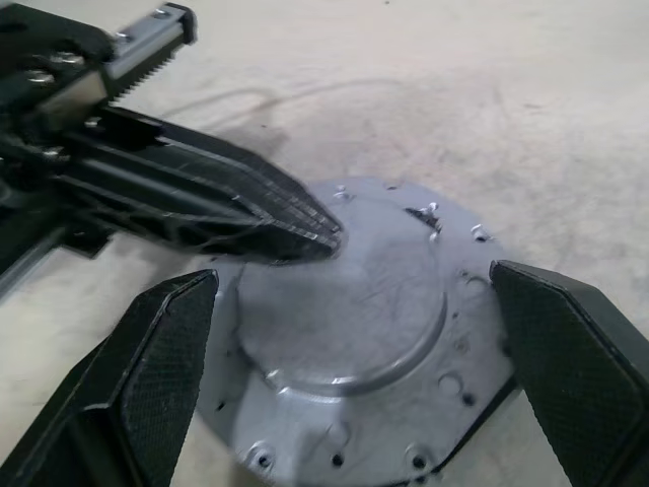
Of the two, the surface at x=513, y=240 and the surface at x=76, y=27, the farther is the surface at x=513, y=240.
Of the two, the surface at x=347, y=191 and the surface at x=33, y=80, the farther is the surface at x=347, y=191.
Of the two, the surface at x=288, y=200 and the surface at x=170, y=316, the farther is the surface at x=288, y=200.
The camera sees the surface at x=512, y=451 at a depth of 10 centimeters.
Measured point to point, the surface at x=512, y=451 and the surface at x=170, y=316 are 9 centimeters apart.
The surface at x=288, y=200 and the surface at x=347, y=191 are 3 centimeters apart.
